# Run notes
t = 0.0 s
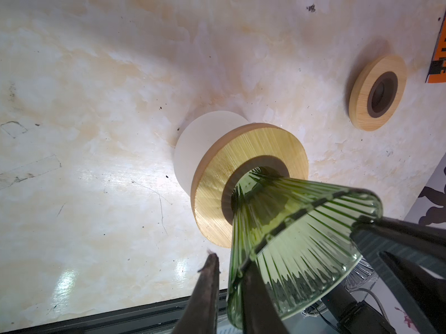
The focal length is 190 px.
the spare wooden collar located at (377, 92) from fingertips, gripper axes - Right 22.7 cm, then up 4.6 cm, then forward 22.6 cm
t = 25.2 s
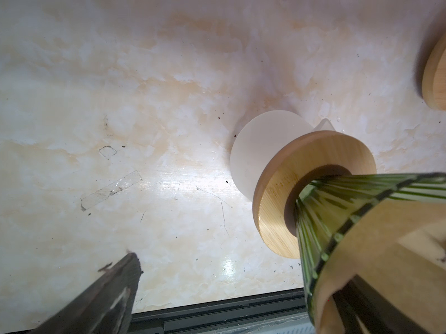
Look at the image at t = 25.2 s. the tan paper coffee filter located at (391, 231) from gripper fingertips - 7.1 cm
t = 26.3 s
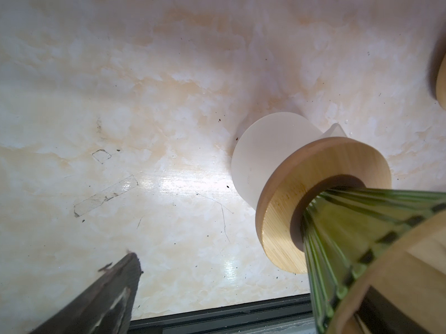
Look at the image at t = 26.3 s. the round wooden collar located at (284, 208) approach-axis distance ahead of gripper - 2.9 cm
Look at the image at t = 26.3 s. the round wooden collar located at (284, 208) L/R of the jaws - Right
